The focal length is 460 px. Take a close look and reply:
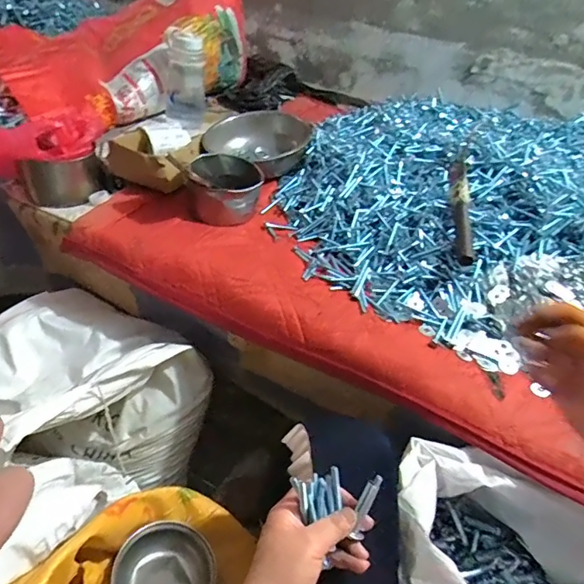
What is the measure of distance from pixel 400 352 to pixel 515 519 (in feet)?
0.83

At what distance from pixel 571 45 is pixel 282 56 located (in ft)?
2.42

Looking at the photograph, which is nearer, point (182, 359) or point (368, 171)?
point (182, 359)

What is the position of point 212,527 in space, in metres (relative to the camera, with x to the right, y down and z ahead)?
(-0.122, 0.360, 0.707)

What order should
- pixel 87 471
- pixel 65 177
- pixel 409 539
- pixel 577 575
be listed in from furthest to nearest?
pixel 65 177 → pixel 87 471 → pixel 577 575 → pixel 409 539

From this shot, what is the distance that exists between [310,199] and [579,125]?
670mm

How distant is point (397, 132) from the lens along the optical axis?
95.2 centimetres

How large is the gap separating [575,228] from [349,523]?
58.7 centimetres

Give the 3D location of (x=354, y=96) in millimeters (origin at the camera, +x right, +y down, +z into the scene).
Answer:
(180, -566, 1338)

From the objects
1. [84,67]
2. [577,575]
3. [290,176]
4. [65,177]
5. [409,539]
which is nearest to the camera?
[409,539]

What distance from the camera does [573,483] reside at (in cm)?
53.0

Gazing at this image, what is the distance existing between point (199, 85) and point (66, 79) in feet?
0.95

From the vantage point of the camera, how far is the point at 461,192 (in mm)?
741

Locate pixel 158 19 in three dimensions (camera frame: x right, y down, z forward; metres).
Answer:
(-0.328, -0.668, 1.134)

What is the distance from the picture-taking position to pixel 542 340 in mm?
419

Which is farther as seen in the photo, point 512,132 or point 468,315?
point 512,132

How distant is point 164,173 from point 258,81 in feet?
1.76

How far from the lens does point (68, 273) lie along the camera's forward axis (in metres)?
0.91

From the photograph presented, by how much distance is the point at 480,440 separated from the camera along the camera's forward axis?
56.6 centimetres

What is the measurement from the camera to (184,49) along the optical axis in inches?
39.70

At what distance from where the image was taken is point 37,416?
1.700 ft

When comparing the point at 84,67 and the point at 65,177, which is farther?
the point at 84,67

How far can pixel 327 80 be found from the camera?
1.35 metres
